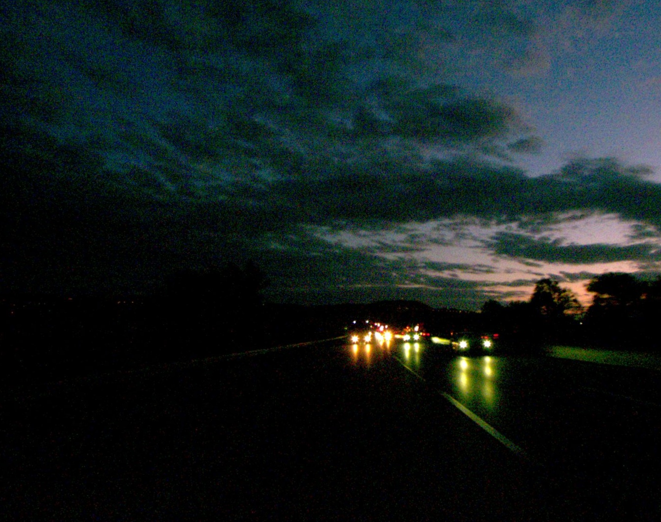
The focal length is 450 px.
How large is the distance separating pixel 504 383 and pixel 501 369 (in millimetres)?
4954

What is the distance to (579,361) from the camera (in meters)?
18.9

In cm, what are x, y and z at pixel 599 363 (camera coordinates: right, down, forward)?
(1128, 423, 1740)

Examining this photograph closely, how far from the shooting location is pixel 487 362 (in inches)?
814

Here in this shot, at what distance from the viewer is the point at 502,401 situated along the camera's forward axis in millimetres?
9517

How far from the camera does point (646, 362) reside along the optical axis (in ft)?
47.8

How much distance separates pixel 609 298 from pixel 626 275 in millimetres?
3390

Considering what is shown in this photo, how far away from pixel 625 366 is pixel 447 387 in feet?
28.0

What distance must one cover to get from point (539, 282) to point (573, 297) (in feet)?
25.3

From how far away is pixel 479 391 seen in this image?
439 inches

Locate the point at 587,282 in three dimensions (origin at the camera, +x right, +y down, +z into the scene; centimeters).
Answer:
(3491, 292, 5809)

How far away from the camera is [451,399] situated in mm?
9935

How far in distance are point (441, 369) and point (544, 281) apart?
65.9 metres

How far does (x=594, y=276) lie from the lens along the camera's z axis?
57544 millimetres

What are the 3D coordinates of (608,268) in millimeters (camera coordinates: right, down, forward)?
(36765, 1068, 56770)

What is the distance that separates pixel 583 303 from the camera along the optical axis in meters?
69.9

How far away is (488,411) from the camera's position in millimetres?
8426
